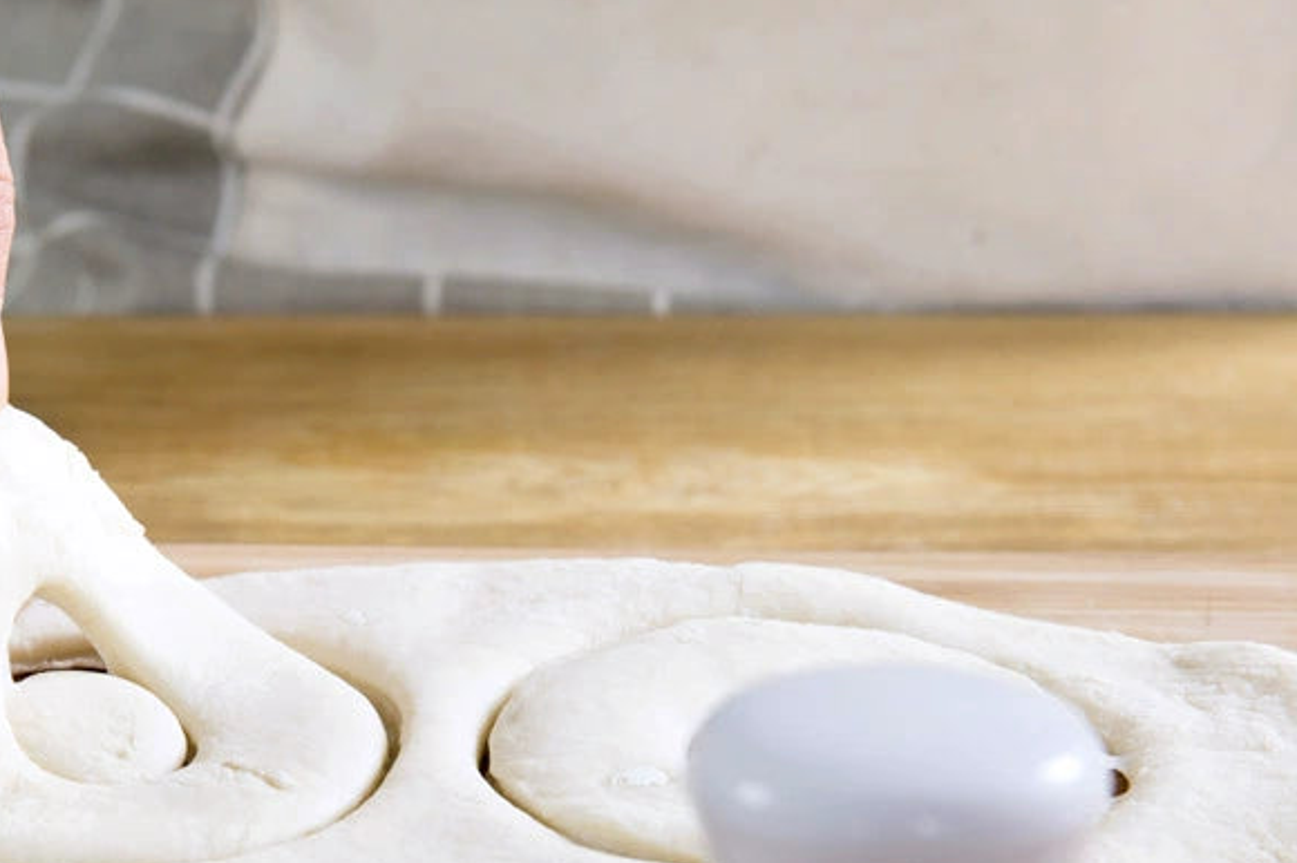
length the raw white dough at (95, 727) please
a: 27 millimeters
b: 4 millimeters
c: 14 millimeters
d: 8 millimeters
-> a
distance from camera to the circular hole in dough at (651, 716)?
a: 498 millimeters
b: 265 millimeters
-> a
Could you work out the distance between the circular hole in dough at (651, 716) and the dough ring at (146, 638)?
a: 16 millimeters
b: 75 millimeters
c: 35 millimeters
d: 7 millimeters
-> b
